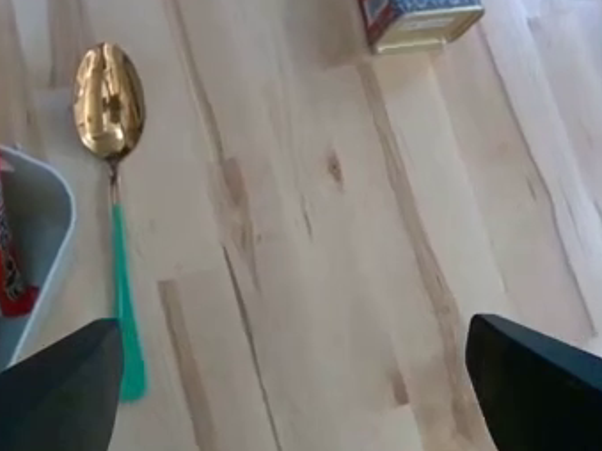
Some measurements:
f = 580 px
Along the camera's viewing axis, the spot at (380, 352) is 0.361m out.
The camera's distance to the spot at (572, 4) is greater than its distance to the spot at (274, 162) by 0.093m.
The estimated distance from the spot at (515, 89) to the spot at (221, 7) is 0.216m.
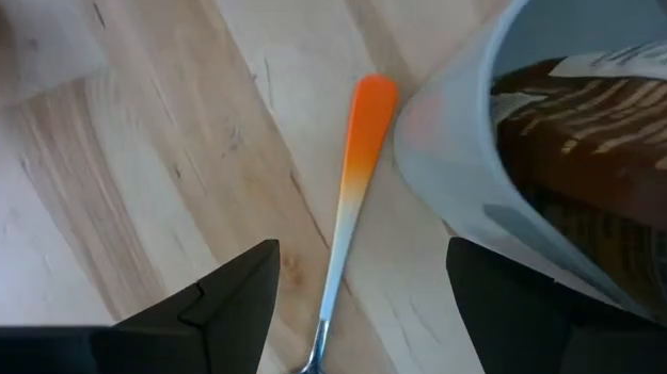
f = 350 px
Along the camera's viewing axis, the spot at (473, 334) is 0.091m out.
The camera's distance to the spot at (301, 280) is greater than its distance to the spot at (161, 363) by 0.086m.
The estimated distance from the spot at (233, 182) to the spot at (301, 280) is 0.045m.
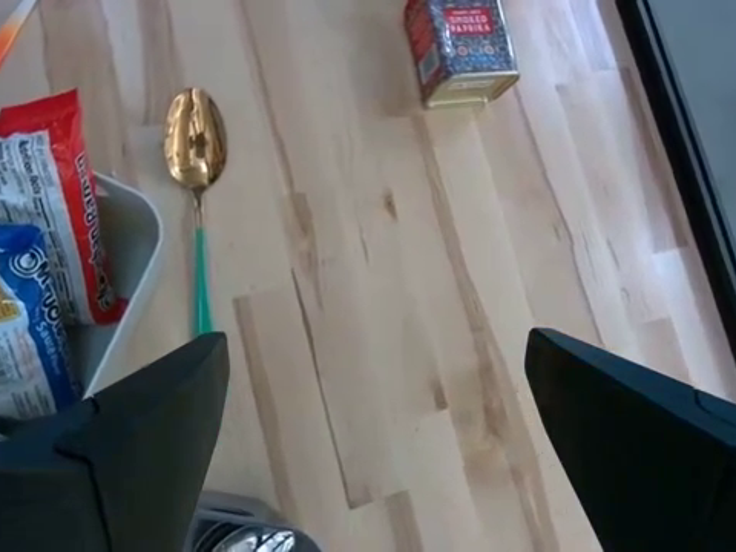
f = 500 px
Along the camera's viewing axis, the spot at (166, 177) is 0.331m out.
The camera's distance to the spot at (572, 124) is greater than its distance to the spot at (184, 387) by 0.358m.
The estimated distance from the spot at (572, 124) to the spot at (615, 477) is 0.411m.
